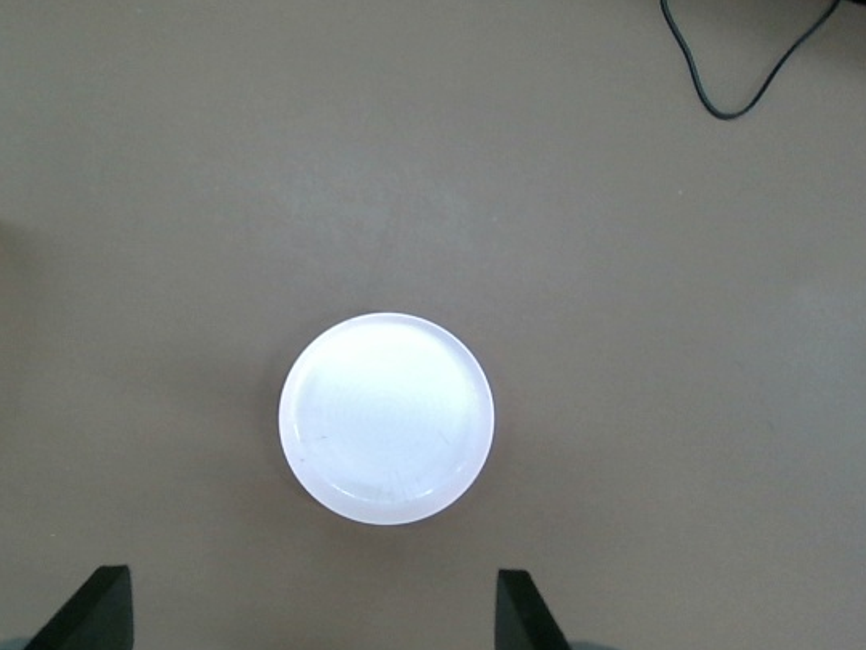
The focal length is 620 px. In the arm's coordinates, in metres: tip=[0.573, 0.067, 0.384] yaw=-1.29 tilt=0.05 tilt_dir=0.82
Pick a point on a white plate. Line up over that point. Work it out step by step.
White plate: pixel (387, 400)
Spot straight below the gripper: (356, 394)
Gap right in the image ≈ 0.026 m
Gap up in the image ≈ -0.006 m
Image right, in the arm's axes = (cos(yaw), sin(yaw)) = (cos(-1.29), sin(-1.29)) = (0.277, -0.961)
Image up, in the arm's axes = (-sin(yaw), cos(yaw)) = (0.961, 0.277)
Move = gap right · image right + gap up · image up = 0.026 · (0.277, -0.961) + (-0.006) · (0.961, 0.277) = (0.001, -0.027) m
Target = tip + move = (0.573, 0.067) + (0.001, -0.027) = (0.574, 0.040) m
Distance to move = √(0.001² + (-0.027)²) = 0.027 m
Lined up before moving (within 0.02 m)? 0.027 ≥ 0.02, so no
